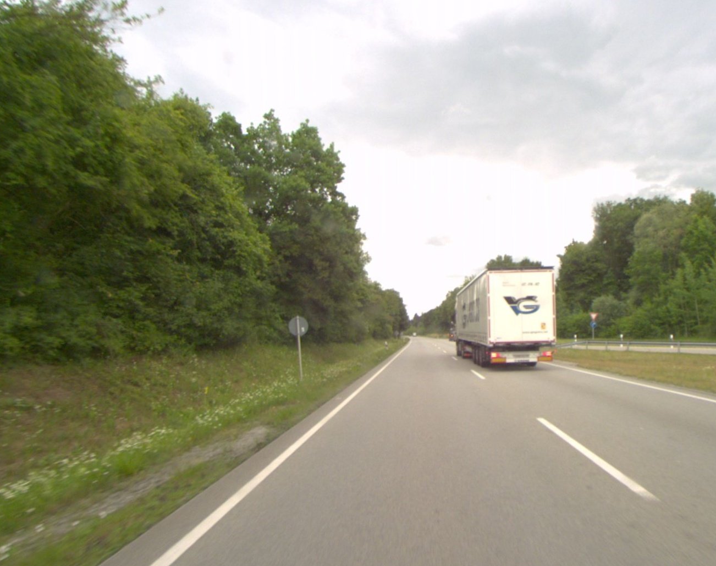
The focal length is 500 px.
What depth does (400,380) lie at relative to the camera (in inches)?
688

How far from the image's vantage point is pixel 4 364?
32.3ft

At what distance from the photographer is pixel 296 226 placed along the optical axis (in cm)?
2592

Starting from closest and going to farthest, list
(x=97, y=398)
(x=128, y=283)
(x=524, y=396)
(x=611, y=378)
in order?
(x=97, y=398)
(x=524, y=396)
(x=611, y=378)
(x=128, y=283)

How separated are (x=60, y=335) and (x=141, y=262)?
4354mm

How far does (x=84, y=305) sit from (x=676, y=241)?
2878 inches

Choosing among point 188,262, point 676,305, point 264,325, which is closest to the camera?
point 188,262

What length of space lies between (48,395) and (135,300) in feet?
12.6

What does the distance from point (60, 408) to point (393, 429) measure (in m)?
5.79

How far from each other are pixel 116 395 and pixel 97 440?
6.70ft

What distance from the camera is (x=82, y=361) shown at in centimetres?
1197

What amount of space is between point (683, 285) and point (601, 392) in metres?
51.4

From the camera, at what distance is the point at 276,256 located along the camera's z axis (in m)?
25.9

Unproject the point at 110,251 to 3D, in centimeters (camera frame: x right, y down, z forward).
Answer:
(-625, -71, 1409)

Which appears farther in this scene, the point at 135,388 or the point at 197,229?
the point at 197,229

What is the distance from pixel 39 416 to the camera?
28.8 ft

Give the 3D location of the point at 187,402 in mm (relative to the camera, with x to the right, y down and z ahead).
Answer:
(-4159, 3049, 12970)

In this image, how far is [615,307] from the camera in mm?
67886

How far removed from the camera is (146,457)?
766 centimetres

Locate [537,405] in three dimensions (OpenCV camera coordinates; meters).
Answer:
(4.03, 2.71, 10.47)

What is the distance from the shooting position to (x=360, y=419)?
974cm

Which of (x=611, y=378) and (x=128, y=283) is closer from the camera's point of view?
(x=611, y=378)

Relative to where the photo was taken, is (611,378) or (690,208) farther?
(690,208)
